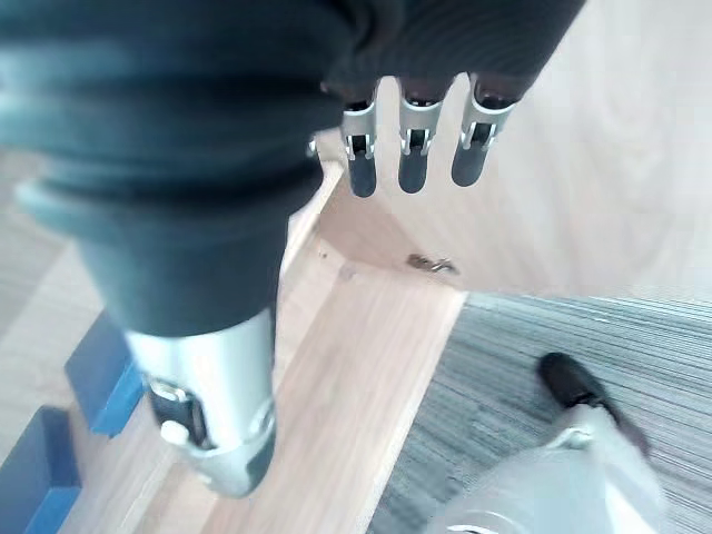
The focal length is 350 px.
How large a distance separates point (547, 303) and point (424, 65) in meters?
0.668

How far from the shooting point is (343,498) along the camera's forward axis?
610mm

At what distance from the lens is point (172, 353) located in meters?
0.090

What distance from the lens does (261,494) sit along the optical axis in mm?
645

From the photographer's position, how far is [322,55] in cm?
5.6

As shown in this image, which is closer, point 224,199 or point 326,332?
point 224,199

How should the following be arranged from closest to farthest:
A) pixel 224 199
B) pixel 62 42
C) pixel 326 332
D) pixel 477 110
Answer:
pixel 62 42, pixel 224 199, pixel 477 110, pixel 326 332

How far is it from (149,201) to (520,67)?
0.079 meters

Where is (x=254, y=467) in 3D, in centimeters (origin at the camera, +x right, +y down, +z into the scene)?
(-3.0, 6.4, 12.3)

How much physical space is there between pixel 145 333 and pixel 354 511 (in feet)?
2.102

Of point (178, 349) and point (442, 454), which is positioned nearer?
point (178, 349)

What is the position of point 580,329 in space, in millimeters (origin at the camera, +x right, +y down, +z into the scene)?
(402, 76, 589)

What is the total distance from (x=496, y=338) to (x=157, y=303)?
0.657m

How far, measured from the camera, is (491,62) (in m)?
0.071

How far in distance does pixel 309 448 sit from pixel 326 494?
7.9cm

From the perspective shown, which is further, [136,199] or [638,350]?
[638,350]

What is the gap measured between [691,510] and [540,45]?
0.651m

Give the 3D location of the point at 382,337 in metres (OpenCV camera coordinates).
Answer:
(0.084, 0.105, 0.686)

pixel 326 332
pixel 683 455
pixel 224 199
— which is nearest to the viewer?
pixel 224 199

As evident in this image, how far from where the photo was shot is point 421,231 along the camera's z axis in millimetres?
596

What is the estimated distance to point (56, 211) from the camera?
6.2cm

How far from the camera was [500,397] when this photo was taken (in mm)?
609

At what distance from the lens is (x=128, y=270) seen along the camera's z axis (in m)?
0.071
